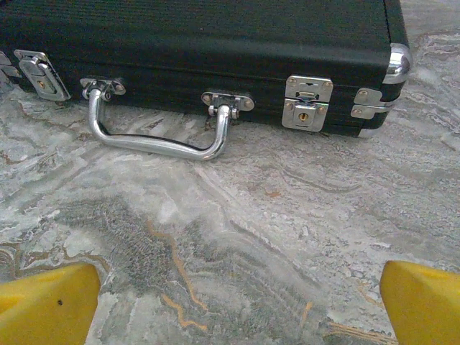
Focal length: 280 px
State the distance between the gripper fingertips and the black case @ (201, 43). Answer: 13.7 cm.
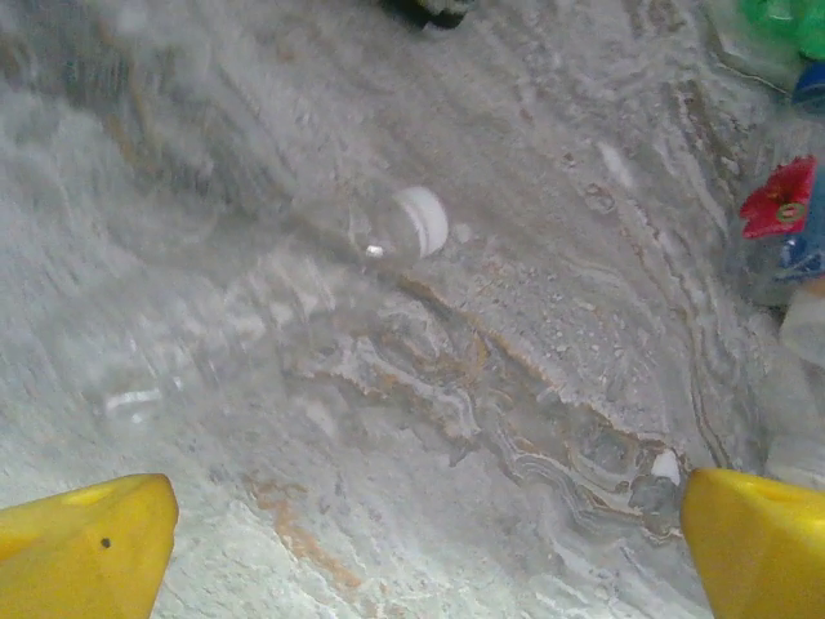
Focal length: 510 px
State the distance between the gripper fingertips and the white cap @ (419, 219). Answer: 18.1 cm.
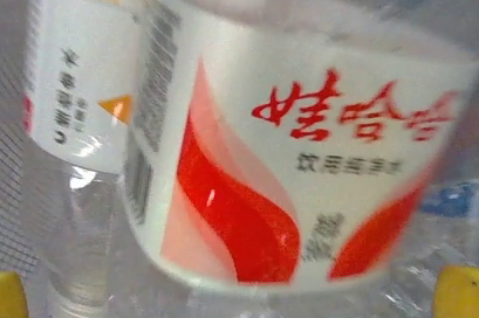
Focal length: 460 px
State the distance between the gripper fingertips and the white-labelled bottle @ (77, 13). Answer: 7.8 cm.
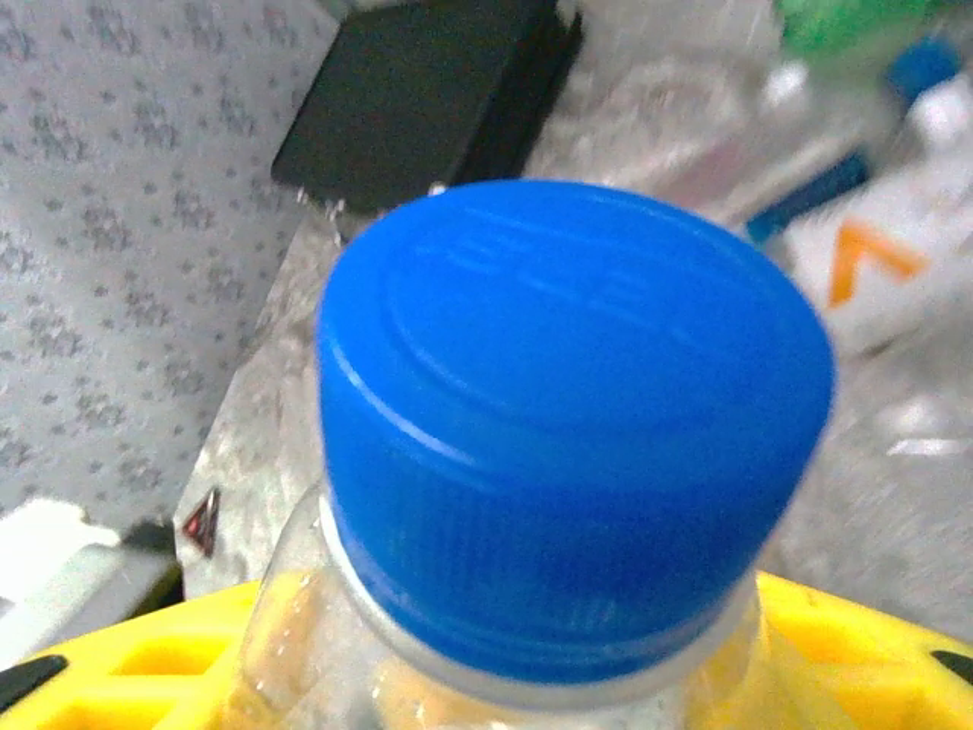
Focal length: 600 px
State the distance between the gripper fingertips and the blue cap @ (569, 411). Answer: 5.3 cm.
